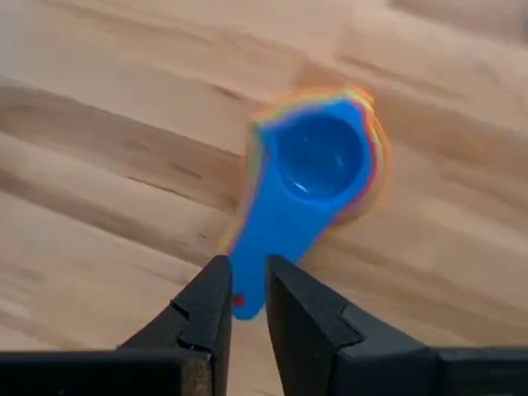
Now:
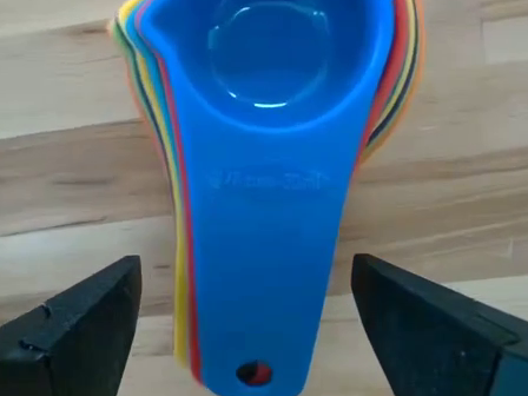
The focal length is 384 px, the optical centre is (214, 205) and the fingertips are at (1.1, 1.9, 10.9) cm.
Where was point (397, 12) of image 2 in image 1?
[372, 173]
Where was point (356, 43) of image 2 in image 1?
[350, 180]
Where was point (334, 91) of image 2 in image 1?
[331, 194]
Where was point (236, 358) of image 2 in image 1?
[235, 287]
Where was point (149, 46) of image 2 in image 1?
[266, 141]
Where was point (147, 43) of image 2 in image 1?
[267, 139]
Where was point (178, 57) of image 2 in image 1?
[277, 150]
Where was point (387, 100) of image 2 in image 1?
[349, 209]
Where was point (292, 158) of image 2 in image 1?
[302, 213]
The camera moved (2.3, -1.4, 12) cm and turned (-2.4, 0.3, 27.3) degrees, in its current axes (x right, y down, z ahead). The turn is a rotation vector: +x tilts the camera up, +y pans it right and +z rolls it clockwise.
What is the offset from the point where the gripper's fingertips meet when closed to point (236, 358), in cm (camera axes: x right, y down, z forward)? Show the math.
In image 1: (235, 287)
Lens distortion: small
Without the rotation = (235, 287) rotated by (2.4, -0.3, -27.3) degrees = (264, 253)
Disparity in y = 253 - 358 = -105 px
Pixels from centre = 253 - 205 = 48 px
Depth = (focal length * move down - pixels from centre * move ahead) / disparity = (384 * (-1.4) - 48 * 12) / (-105) = (-537.6 - 576) / (-105) = -1113.6 / (-105) = 10.6 cm
Right of the camera = (x - centre x) * depth / focal length = (236 - 214) * 10.6 / 384 = 0.6 cm
Down from the camera = (y - centre y) * depth / focal length = (358 - 205) * 10.6 / 384 = 4.2 cm
Offset = (right, down, depth) - fingertips = (0.6, 4.2, 10.6) - (1.1, 1.9, 10.9) = (-0.5, 2.3, -0.3) cm
If I closed now, would that point be between the fingertips? no
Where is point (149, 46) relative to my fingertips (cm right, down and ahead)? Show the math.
In image 1: (266, 141)
Lens distortion: small
Without the rotation = (266, 141) rotated by (2.4, -0.3, -27.3) degrees = (225, 109)
Disparity in x = 225 - 149 = 76 px
Pixels from centre = 225 - 214 = 11 px
Depth = (focal length * move right - pixels from centre * move ahead) / disparity = (384 * 2.3 - 11 * 12) / 76 = (883.2 - 132) / 76 = 751.2 / 76 = 9.9 cm
Right of the camera = (x - centre x) * depth / focal length = (149 - 214) * 9.9 / 384 = -1.7 cm
Down from the camera = (y - centre y) * depth / focal length = (46 - 205) * 9.9 / 384 = -4.1 cm
Offset = (right, down, depth) - fingertips = (-1.7, -4.1, 9.9) - (1.1, 1.9, 10.9) = (-2.8, -6.0, -1.0) cm
If I closed now, would that point be between the fingertips? no
